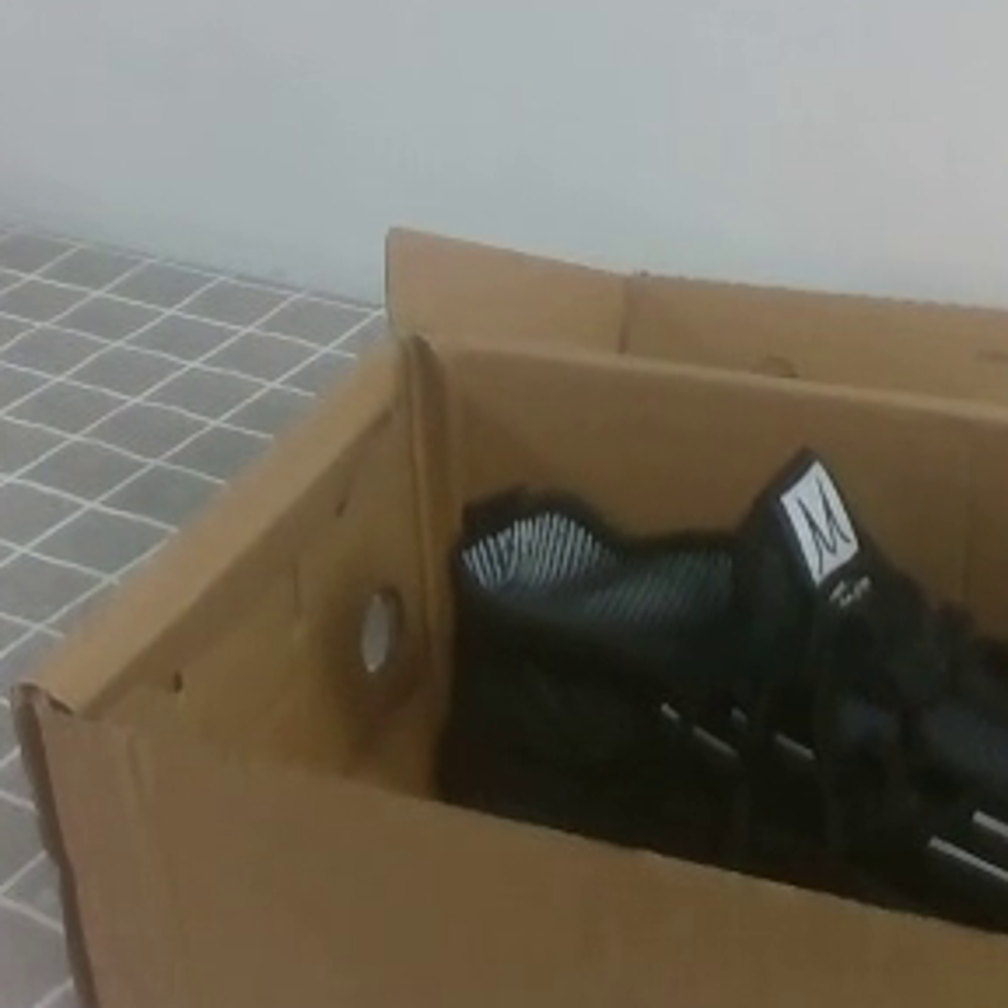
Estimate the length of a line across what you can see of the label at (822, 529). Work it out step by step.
Real span ≈ 2.7 cm
Edge pixels: (798, 481), (842, 568)
Span in pixels = sqrt((842 - 798)^2 + (568 - 481)^2) = 97 px
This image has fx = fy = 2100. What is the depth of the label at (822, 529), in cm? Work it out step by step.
Distance = focal length * real span / span in pixels = 2100 * 2.7 / 97 = 58.5 cm
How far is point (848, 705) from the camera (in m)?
0.559
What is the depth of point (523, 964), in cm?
48.2
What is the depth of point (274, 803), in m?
0.489
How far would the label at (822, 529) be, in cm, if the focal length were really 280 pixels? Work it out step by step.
Distance = focal length * real span / span in pixels = 280 * 2.7 / 97 = 7.8 cm
